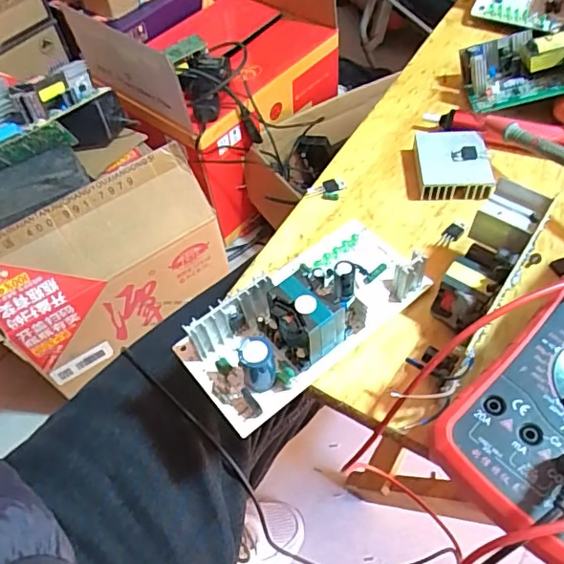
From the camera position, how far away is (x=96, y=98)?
2.522 feet

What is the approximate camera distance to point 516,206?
0.983 feet

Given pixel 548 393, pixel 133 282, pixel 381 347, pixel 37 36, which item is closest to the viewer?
pixel 548 393

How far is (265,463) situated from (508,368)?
0.782 feet

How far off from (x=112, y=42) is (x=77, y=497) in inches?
30.11

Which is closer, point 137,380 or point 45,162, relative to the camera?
point 137,380

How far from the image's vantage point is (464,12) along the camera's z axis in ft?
1.650

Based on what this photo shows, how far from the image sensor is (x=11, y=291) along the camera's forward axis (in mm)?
652

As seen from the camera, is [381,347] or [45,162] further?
[45,162]

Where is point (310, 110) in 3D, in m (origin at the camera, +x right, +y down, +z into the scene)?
(0.053, -0.321, 0.994)

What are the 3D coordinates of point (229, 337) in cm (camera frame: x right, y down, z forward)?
(-3.1, 3.4, 31.8)

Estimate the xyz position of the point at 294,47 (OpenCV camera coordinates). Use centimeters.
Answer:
(2.4, -43.8, 99.4)

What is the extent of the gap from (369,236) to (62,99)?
1.894 feet

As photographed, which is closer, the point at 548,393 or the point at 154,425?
the point at 548,393

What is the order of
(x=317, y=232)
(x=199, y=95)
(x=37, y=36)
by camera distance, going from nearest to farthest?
(x=317, y=232) → (x=199, y=95) → (x=37, y=36)

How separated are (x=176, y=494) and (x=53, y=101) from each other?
60.1 centimetres

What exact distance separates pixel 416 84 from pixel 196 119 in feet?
1.663

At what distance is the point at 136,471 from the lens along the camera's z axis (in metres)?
0.361

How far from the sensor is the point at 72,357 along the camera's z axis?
758 millimetres

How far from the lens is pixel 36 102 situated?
70.4 centimetres

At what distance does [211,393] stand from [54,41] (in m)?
1.018

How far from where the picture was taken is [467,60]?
42.3 cm

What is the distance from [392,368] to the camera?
11.91 inches
